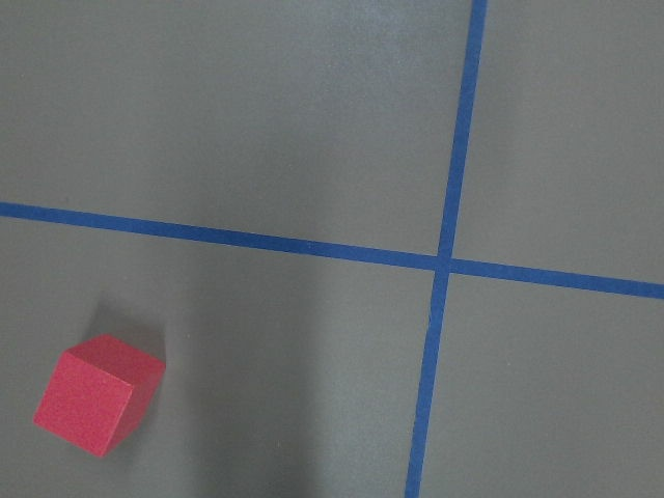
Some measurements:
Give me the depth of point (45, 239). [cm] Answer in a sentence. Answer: It's roughly 34 centimeters from the lens.
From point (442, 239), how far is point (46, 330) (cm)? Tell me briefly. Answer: Close to 29 centimeters.
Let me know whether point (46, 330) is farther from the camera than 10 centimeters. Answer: Yes.
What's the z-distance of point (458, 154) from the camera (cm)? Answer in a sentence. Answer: The depth is 33 centimeters.
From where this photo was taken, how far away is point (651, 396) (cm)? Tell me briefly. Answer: Somewhere near 33 centimeters.
